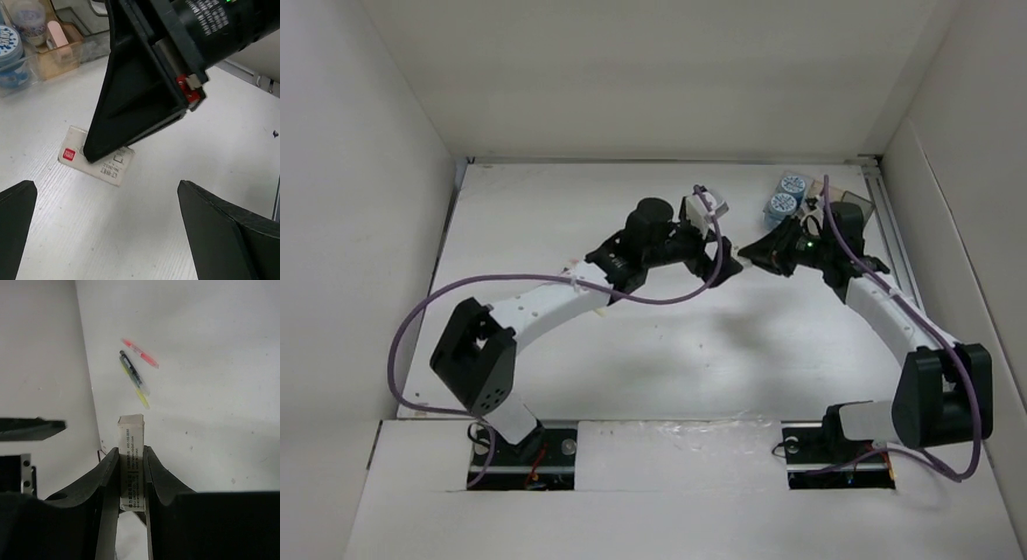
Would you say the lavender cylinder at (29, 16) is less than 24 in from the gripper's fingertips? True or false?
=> True.
